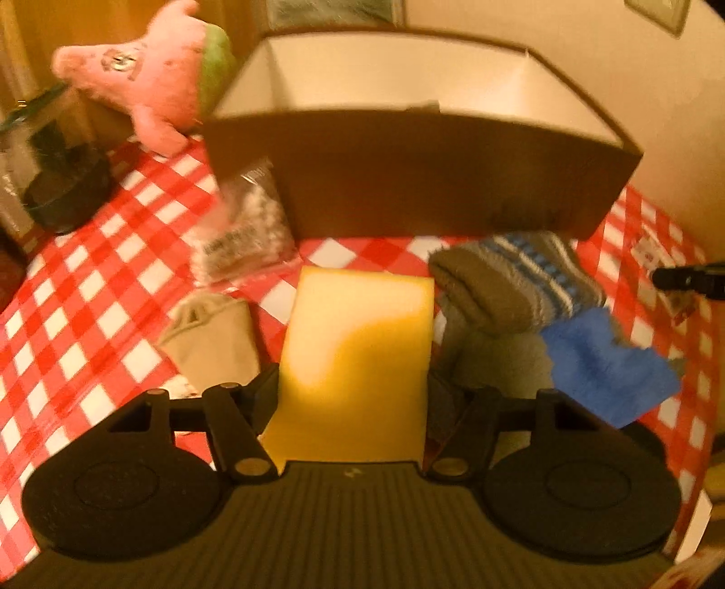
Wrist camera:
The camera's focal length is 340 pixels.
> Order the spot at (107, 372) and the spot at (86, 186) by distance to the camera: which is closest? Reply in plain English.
For the spot at (107, 372) versus the spot at (86, 186), closer to the camera is the spot at (107, 372).
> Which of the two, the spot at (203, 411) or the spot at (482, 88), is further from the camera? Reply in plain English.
Measured from the camera, the farther of the spot at (203, 411) and the spot at (482, 88) is the spot at (482, 88).
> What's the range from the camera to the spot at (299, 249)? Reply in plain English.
From the lens, the spot at (299, 249) is about 266 mm away.
